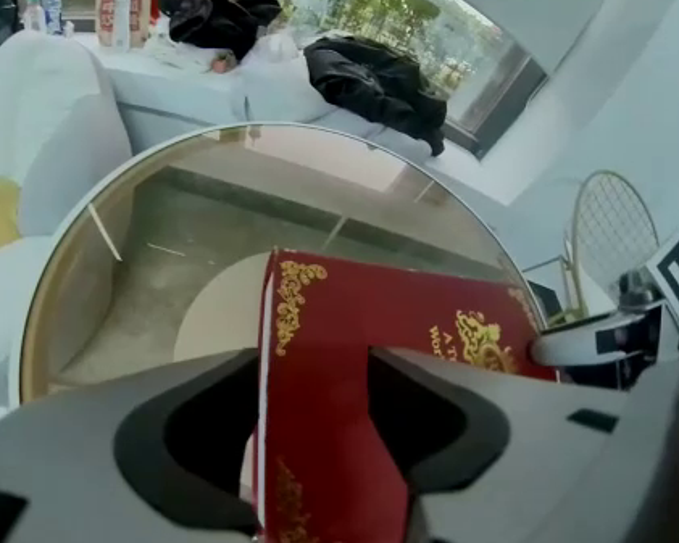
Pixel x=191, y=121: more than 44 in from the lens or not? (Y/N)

N

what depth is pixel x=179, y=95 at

Approx. 15.8 in

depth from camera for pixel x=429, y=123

Approx. 21.5 in

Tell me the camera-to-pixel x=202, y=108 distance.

Approx. 17.3 in

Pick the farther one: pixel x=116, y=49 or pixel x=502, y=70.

Pixel x=502, y=70

